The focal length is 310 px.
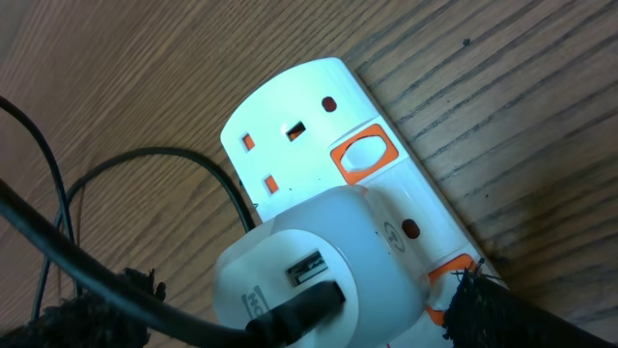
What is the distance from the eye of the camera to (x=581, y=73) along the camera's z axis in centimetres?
10.4

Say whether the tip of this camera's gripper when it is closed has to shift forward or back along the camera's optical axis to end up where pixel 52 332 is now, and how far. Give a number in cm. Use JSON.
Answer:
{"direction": "back", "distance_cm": 3.6}

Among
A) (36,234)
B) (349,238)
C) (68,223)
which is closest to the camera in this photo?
(36,234)

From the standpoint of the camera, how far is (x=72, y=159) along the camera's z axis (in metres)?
0.254

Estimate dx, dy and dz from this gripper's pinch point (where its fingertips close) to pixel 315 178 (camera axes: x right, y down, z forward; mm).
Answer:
(4, -33, 26)

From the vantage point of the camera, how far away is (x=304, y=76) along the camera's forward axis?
0.126 meters

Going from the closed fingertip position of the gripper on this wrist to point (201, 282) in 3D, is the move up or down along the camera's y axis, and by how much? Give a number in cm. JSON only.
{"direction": "down", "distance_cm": 3.1}

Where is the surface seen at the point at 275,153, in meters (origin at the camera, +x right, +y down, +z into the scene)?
(-0.013, -0.008, 0.131)

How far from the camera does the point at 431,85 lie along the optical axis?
0.127 m

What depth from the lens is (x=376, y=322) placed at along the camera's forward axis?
0.080 meters

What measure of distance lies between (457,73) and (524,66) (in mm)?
22

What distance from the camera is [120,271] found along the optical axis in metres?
0.224

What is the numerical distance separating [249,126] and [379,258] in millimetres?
84

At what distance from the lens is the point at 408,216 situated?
10.7 centimetres

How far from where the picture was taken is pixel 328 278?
0.082m

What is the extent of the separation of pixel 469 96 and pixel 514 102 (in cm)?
1.5

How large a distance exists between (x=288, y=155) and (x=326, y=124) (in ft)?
0.067

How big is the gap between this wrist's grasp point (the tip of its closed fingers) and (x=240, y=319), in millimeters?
23

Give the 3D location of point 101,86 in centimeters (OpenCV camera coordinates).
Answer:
(-15.5, -6.5, 23.5)

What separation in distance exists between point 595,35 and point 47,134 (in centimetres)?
36.7

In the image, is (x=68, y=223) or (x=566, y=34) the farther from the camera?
(x=68, y=223)

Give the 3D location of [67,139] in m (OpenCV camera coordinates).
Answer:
(-0.199, -0.027, 0.259)

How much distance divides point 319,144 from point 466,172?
5.8 centimetres

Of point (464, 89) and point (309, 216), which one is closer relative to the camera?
point (309, 216)

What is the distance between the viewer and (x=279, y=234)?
0.299 ft

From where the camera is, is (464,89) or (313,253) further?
(464,89)

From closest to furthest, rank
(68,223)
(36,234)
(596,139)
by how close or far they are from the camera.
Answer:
1. (36,234)
2. (596,139)
3. (68,223)
